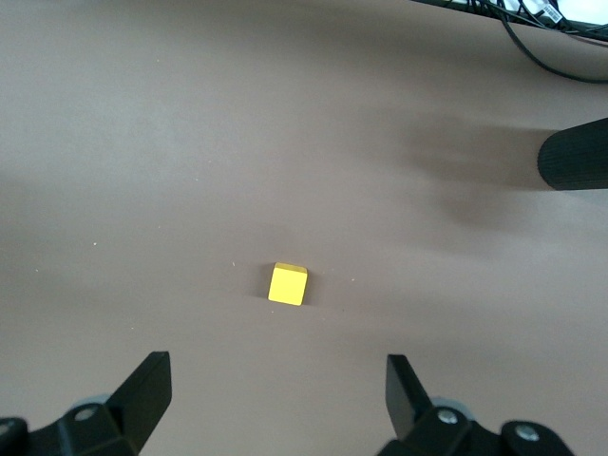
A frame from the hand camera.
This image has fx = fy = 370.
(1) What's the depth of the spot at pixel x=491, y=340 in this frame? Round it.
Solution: approx. 60 centimetres
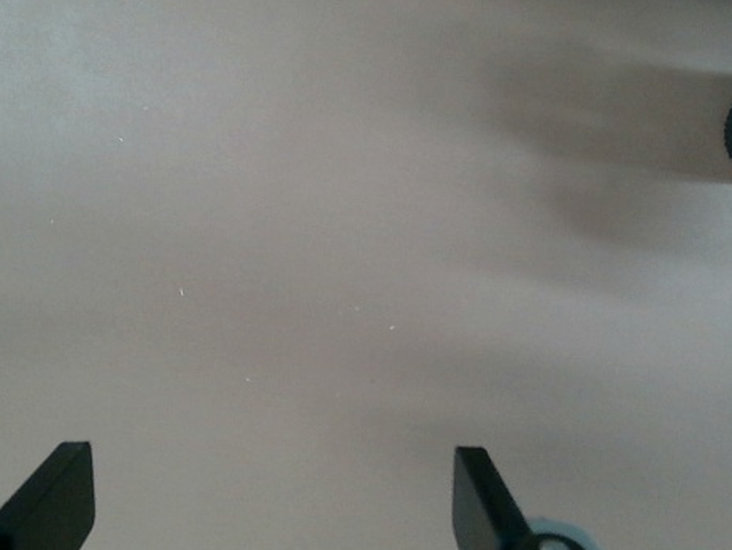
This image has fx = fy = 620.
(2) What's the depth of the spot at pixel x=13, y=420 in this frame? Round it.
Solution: approx. 54 centimetres
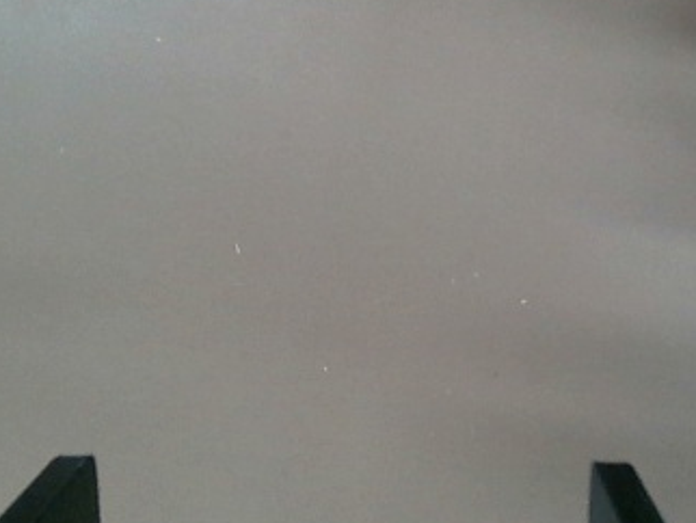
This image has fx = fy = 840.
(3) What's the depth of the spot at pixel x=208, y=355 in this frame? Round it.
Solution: approx. 57 centimetres
